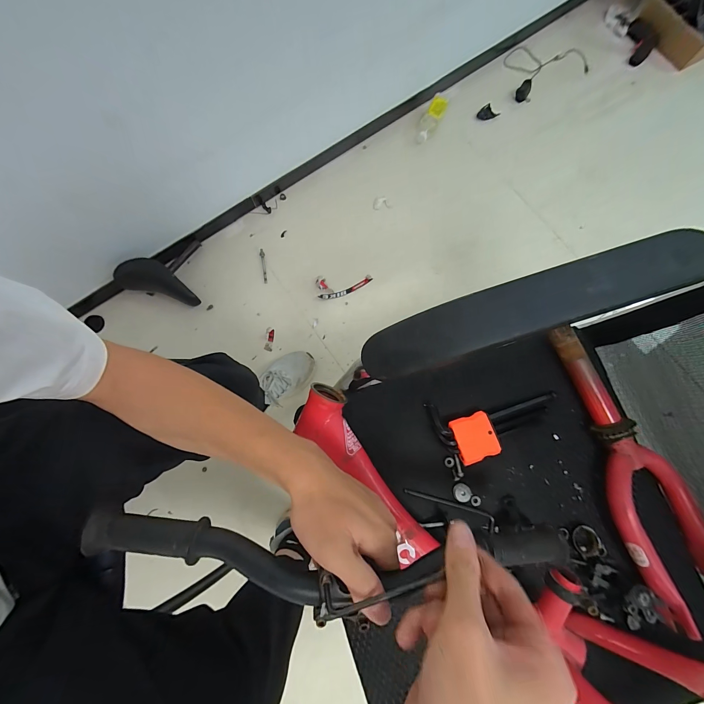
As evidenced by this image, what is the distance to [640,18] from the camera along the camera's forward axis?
1027mm

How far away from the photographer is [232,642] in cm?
35.5

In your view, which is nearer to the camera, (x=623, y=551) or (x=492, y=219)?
(x=623, y=551)

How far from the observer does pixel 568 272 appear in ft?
0.737

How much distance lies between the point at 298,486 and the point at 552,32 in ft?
5.173

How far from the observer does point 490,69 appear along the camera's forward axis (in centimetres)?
101.3

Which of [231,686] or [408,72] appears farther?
[408,72]

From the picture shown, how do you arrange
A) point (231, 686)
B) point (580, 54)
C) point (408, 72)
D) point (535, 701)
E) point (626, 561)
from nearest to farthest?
1. point (535, 701)
2. point (231, 686)
3. point (626, 561)
4. point (408, 72)
5. point (580, 54)

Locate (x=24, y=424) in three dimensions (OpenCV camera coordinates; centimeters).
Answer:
(-37.5, 8.3, 34.4)

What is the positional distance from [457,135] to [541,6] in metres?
0.479

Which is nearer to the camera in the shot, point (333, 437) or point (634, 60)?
point (333, 437)

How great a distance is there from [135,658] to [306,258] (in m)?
0.886

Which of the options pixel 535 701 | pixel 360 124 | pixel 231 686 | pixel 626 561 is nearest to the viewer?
pixel 535 701

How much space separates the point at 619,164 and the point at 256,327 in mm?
1176

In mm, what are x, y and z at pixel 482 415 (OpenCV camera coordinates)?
(167, 81, 384)

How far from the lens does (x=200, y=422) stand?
270mm

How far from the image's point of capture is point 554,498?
388 millimetres

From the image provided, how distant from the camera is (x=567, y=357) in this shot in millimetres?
394

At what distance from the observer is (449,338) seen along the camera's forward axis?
0.225 meters

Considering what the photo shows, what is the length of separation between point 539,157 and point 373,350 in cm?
109.7

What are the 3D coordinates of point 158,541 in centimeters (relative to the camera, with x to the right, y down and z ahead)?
(-15.0, 14.7, 23.3)

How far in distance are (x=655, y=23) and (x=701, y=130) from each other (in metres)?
0.395

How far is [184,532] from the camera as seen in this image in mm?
236
